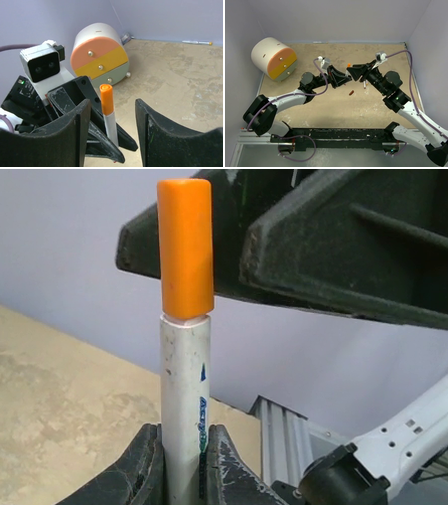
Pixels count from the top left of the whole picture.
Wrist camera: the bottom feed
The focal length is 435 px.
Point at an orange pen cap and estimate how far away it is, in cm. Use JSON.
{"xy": [185, 247], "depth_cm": 9.7}
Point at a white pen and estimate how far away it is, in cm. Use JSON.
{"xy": [185, 407], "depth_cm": 11.1}
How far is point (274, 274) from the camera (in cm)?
9.2
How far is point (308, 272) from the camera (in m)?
0.100
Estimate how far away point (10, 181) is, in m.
0.632
